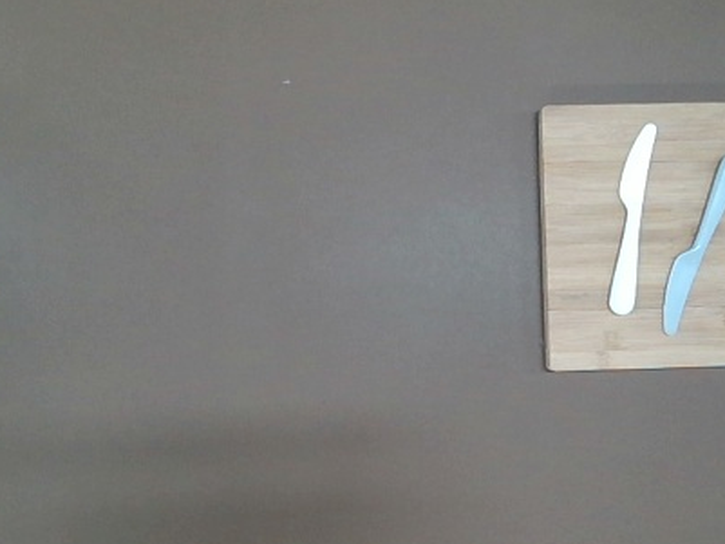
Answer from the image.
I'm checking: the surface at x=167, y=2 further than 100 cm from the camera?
no
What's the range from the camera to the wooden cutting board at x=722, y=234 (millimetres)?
about 609 mm
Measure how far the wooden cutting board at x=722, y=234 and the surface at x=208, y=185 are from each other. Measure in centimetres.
about 46.5 cm
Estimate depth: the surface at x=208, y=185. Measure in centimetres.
about 64.7 cm
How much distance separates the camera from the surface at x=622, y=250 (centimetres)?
about 61.2 cm
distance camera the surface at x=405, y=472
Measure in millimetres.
about 620 mm
